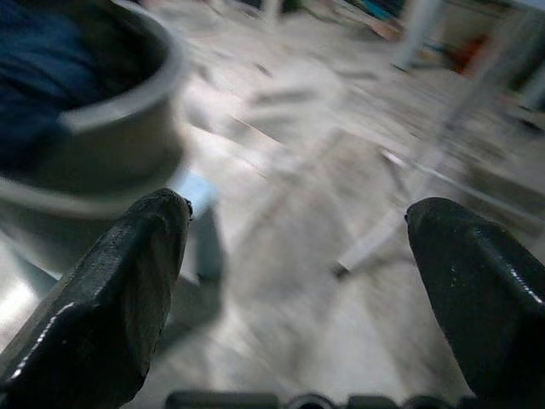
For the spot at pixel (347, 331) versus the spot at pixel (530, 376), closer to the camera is the spot at pixel (530, 376).
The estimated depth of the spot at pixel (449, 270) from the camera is 8.0 centimeters.
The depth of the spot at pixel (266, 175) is 109.9 centimeters.
